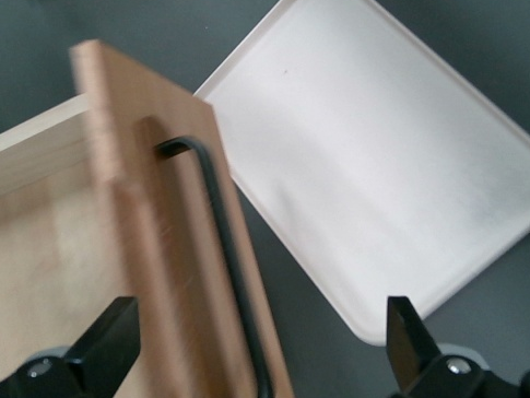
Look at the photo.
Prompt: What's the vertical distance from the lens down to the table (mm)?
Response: 487

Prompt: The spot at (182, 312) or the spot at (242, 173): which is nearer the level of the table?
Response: spot at (242, 173)

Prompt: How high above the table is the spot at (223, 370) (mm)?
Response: 296

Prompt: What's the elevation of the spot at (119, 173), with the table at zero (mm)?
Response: 336

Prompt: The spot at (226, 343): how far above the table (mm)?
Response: 292

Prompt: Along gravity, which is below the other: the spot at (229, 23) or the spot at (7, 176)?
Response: spot at (229, 23)

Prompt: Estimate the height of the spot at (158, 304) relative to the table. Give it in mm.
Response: 325

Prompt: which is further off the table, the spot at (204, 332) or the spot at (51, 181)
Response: spot at (204, 332)

